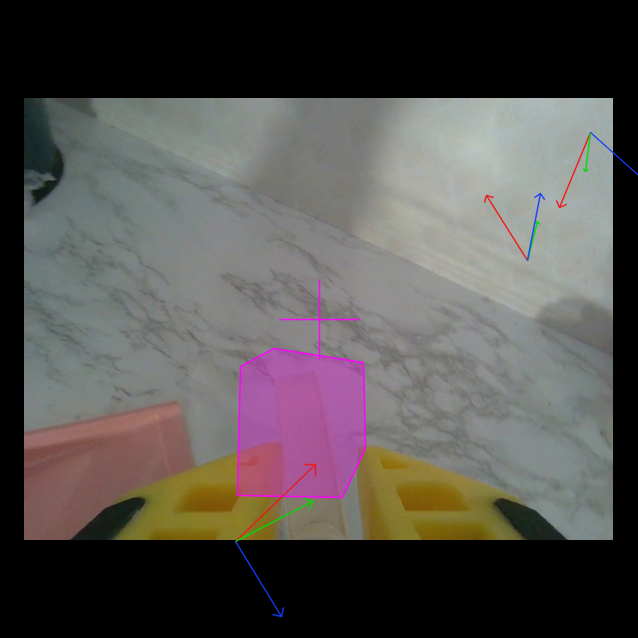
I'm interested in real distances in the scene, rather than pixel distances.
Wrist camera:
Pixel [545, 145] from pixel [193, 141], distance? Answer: Looks like 0.397 metres.
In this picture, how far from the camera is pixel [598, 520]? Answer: The camera is 0.313 metres from pixel [598, 520].
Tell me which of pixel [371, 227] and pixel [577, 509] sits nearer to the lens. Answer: Should be pixel [577, 509].
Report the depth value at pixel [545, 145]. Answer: About 0.348 metres from the camera.
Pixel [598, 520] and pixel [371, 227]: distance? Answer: My estimate is 0.373 metres.
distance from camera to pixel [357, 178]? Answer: Estimated at 0.426 metres.
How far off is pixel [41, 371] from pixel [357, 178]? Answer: Close to 0.360 metres.
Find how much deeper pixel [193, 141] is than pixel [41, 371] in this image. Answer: 0.204 metres, approximately.
